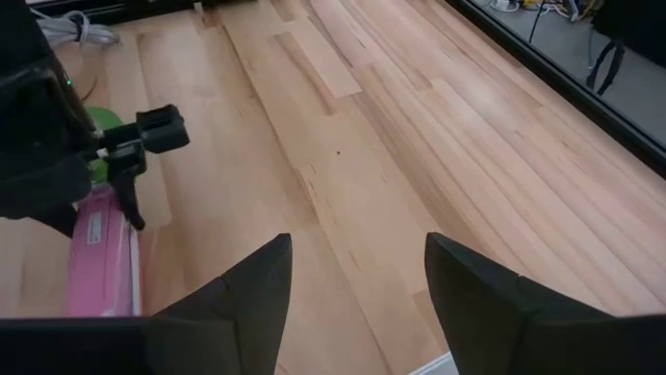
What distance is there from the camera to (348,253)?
0.331m

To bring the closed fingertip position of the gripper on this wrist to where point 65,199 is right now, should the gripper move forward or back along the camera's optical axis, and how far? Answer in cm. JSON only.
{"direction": "forward", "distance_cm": 10.3}

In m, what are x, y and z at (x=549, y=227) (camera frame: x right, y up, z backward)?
(0.229, -0.039, -0.351)

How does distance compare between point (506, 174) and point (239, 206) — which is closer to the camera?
point (239, 206)

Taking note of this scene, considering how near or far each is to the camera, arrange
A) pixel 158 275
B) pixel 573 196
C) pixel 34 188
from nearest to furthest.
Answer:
1. pixel 34 188
2. pixel 158 275
3. pixel 573 196

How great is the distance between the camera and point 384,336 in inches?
11.33

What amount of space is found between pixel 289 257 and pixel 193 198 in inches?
11.78

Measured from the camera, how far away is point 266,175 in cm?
38.2

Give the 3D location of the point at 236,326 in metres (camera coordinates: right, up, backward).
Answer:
(-0.016, -0.023, -0.057)

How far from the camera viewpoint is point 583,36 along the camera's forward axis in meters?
2.078

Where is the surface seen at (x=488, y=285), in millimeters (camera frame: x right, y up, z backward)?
(33, -20, -71)

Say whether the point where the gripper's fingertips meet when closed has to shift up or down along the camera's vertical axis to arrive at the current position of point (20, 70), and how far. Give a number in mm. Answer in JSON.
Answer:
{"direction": "up", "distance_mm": 92}

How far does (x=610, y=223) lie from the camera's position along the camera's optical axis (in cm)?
35.5

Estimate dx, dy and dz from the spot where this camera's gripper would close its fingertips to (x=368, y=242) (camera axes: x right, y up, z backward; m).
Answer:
(0.028, -0.034, -0.229)

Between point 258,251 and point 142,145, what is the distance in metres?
0.227

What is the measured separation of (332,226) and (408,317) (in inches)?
4.40

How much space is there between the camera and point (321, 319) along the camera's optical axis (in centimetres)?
29.5

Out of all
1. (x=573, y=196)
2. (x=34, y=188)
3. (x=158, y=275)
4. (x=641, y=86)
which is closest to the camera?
(x=34, y=188)

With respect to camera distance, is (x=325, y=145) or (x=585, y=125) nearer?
(x=325, y=145)

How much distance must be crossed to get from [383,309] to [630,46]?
8.515 feet

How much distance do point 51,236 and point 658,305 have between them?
583mm

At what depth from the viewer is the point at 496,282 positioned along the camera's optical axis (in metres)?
0.071

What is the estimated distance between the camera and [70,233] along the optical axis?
0.921 feet

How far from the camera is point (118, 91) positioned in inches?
18.10

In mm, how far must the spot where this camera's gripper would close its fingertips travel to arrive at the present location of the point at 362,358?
208

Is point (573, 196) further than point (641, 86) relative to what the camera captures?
No

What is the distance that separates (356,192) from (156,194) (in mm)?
217
